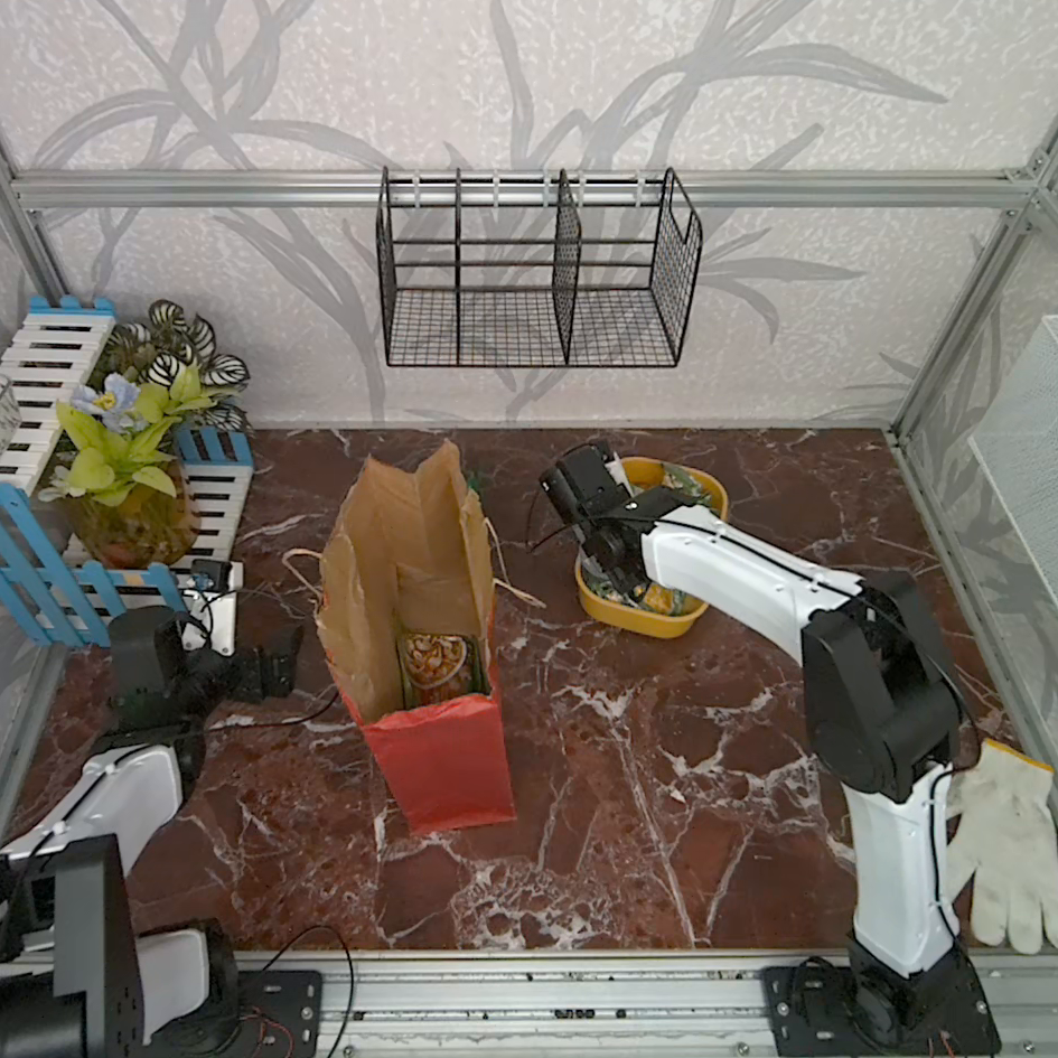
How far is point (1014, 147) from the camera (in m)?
0.946
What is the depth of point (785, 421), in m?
1.286
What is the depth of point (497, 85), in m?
0.899
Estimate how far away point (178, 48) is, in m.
0.868
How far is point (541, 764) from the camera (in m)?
0.912
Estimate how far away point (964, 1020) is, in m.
0.745
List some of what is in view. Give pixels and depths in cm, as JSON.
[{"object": "red paper bag", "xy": [412, 593], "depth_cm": 102.1}, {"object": "green soup packet front", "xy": [438, 666], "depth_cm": 95.9}, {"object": "black wire basket", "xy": [474, 270], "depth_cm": 108.1}, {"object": "glass vase with plants", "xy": [160, 367], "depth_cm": 90.0}, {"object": "aluminium front rail", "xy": [342, 1014], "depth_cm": 75.6}]
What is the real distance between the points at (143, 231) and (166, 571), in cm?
44.6
